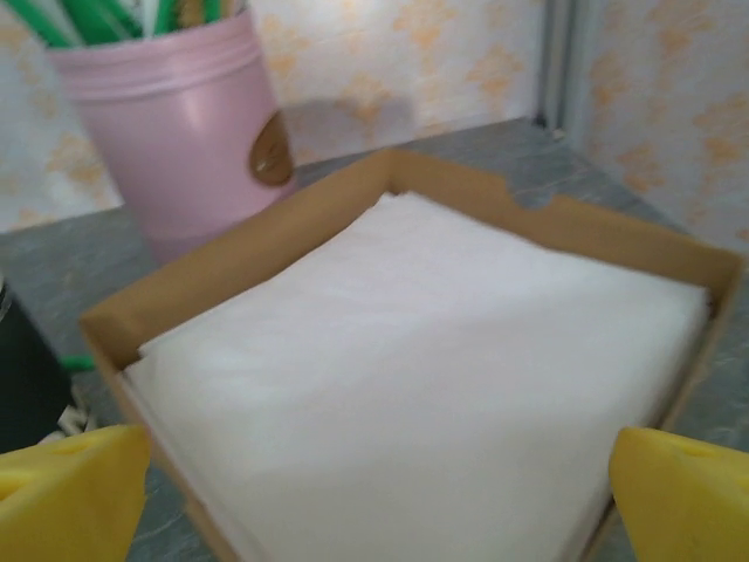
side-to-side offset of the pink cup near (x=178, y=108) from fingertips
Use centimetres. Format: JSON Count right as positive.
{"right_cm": -9.5}

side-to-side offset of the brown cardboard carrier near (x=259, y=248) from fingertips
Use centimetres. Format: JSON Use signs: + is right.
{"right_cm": -7.2}

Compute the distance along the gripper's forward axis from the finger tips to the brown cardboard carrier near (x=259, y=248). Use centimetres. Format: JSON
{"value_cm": 18.3}

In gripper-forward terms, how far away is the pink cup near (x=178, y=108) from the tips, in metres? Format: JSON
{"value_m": 0.158}

